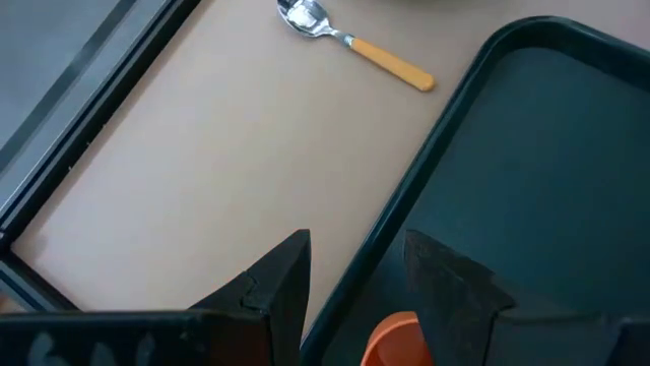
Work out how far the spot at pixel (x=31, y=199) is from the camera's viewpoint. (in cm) 35.7 cm
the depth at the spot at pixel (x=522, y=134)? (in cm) 33.0 cm
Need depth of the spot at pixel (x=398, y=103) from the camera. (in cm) 35.1 cm
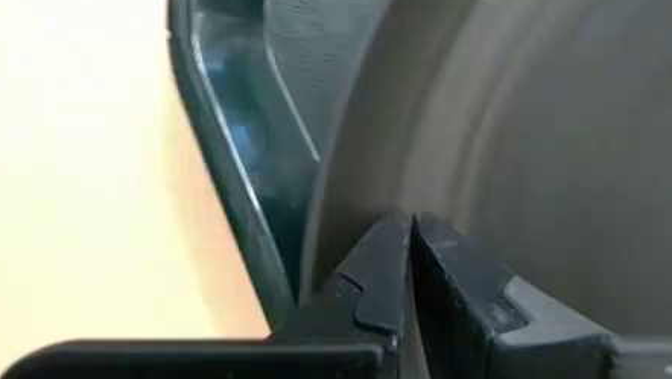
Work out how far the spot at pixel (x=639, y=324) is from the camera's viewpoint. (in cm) 11.0 cm
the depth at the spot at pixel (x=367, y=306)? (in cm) 6.7 cm
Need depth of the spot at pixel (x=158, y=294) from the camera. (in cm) 17.0 cm
